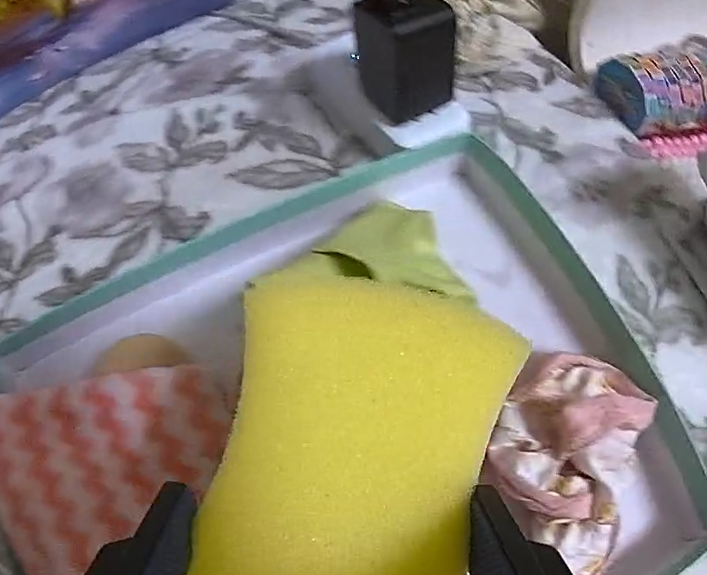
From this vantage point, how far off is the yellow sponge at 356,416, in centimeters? Around 11.5 cm
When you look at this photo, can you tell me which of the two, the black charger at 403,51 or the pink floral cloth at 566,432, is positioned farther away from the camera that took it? The black charger
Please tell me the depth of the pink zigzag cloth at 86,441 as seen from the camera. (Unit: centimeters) Around 17.5 cm
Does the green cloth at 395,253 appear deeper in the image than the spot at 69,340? No
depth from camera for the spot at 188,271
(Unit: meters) Around 0.264 m
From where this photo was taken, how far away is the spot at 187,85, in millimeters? Around 365 mm
